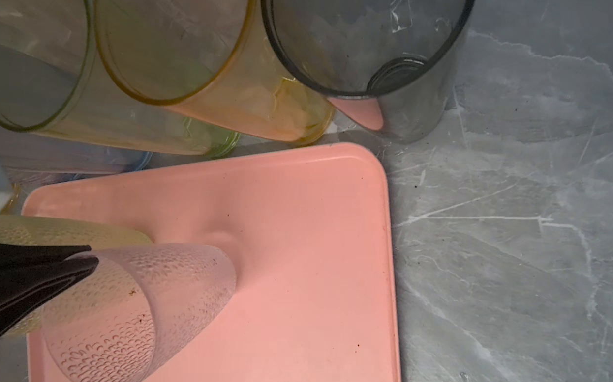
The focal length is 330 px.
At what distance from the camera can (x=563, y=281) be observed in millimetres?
199

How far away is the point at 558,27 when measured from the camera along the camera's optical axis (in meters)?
0.21

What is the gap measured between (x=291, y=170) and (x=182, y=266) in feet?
0.36

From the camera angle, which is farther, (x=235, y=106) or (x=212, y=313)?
(x=212, y=313)

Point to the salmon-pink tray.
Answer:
(283,238)

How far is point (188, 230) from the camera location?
12.69 inches

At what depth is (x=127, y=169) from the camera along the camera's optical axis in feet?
1.12

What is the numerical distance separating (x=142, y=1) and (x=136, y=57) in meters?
0.03

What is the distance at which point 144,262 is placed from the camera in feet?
0.70

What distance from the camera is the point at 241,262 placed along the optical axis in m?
0.30

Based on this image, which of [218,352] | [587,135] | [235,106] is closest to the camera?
[235,106]

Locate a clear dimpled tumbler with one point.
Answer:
(128, 311)

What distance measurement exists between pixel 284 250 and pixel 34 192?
27.6 cm

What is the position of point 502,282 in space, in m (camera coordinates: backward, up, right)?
(-0.215, -0.061, 0.142)

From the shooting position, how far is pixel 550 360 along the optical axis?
0.648 feet

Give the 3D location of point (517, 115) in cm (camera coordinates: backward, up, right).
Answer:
(-22.0, 5.1, 15.2)

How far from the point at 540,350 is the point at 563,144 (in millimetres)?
136

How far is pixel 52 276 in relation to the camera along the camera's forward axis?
0.620ft

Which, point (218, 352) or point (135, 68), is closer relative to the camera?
point (135, 68)
